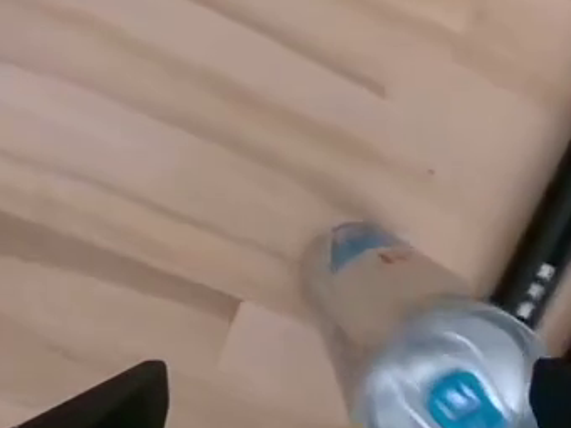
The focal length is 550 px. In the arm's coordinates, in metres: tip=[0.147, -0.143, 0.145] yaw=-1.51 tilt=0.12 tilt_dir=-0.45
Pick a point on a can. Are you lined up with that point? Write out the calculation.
Can: pixel (434, 351)
Going straight down, the gripper lands at: (307, 241)
Error right in the picture ≈ 0.024 m
Error up in the picture ≈ -0.004 m
Picture right, in the arm's axes = (cos(yaw), sin(yaw)) = (cos(-1.51), sin(-1.51)) = (0.061, -0.998)
Picture up, in the arm's axes = (-sin(yaw), cos(yaw)) = (0.998, 0.061)
Move = error right * picture right + error up * picture up = 0.024 * (0.061, -0.998) + (-0.004) * (0.998, 0.061) = (-0.003, -0.024) m
Goal = tip + move = (0.147, -0.143) + (-0.003, -0.024) = (0.144, -0.167) m
Length of the move = sqrt((-0.003)^2 + (-0.024)^2) = 0.024 m
Lined up (within 0.02 m)? 0.024 >= 0.02, so no
